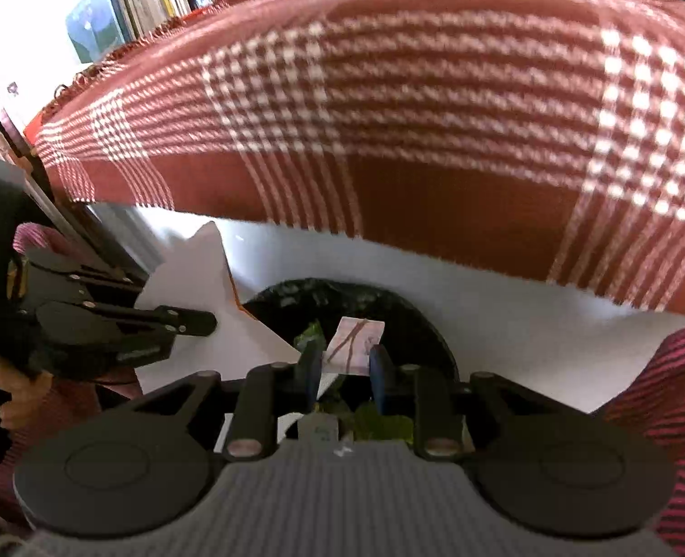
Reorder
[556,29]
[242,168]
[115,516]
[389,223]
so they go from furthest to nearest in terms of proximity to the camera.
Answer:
[242,168]
[389,223]
[556,29]
[115,516]

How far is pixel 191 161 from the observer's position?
0.24m

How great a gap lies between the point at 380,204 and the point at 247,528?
174mm

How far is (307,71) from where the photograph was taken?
0.14m

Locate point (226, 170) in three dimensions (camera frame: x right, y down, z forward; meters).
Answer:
(-0.087, -0.081, 0.236)

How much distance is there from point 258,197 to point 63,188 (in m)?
0.43

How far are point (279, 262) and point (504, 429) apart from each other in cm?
38.6

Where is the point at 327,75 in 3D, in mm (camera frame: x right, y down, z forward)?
(-7, -92, 133)

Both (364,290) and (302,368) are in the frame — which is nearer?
(302,368)

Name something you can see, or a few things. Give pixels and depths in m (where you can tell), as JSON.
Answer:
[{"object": "bin", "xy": [348, 297], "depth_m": 0.344}, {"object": "broad white sheet", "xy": [203, 288]}, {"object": "small pinkish paper scrap", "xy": [355, 345]}]

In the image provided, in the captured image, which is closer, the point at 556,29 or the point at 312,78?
the point at 556,29

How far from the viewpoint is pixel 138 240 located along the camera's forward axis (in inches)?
26.91

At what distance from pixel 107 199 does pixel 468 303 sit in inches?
18.70

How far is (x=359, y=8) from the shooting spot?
11.6cm

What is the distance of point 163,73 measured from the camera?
0.18m

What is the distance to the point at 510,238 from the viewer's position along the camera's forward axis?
0.16 metres

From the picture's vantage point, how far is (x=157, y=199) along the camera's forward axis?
0.32 meters

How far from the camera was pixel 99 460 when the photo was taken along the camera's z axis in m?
0.04
